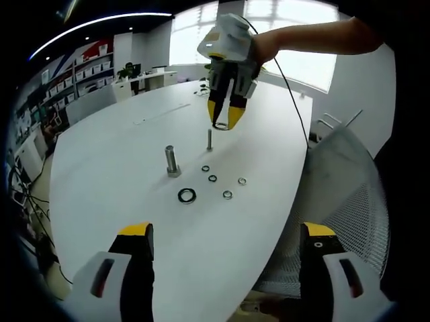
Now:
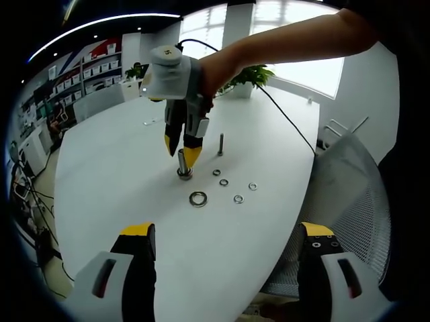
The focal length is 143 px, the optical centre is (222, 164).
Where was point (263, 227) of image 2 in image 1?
[253, 222]
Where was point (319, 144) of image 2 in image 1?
[312, 137]
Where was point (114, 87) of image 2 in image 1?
[106, 88]
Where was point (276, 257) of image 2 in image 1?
[268, 253]
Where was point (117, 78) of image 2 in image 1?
[109, 79]
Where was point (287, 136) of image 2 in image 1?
[279, 130]
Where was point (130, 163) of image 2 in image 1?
[120, 163]
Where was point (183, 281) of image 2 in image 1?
[173, 280]
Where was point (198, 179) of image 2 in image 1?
[187, 176]
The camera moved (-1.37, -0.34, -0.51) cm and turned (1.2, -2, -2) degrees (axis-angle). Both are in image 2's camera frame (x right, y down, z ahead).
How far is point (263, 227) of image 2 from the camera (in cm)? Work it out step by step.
In image 1: (253, 222)
Lens distortion: too large to triangulate
Estimated depth ≈ 22.5 cm
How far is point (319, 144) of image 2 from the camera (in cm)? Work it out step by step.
In image 1: (312, 137)
Lens distortion: too large to triangulate
Estimated depth ≈ 132.8 cm
